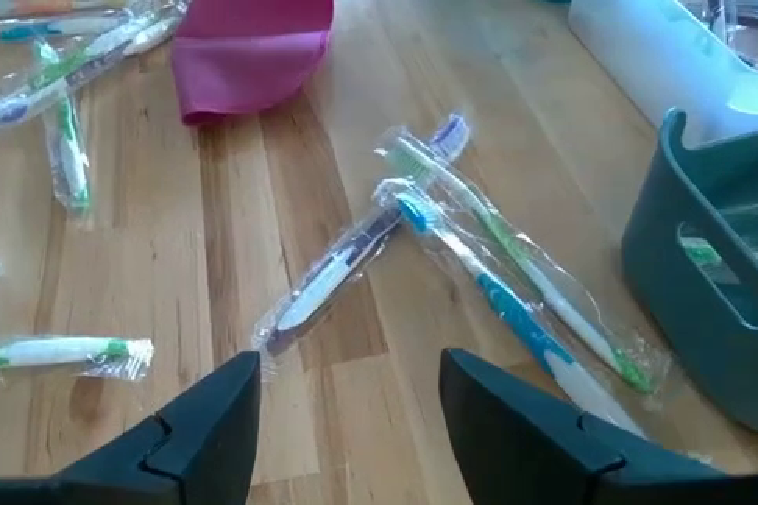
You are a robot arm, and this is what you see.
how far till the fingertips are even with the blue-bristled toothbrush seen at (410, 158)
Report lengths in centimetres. 21 centimetres ahead.
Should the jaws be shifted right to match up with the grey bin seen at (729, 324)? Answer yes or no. Yes.
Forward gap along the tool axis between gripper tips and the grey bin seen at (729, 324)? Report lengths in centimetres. 8 centimetres in the pointing direction.
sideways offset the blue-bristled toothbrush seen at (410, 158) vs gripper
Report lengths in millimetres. For the blue-bristled toothbrush seen at (410, 158): 48 millimetres right.
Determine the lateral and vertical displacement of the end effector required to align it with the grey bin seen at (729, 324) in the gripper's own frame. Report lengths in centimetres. In the end effector's frame, pointing the fingers straight at the grey bin seen at (729, 324) calls for a shift of 15 centimetres right and 3 centimetres down.
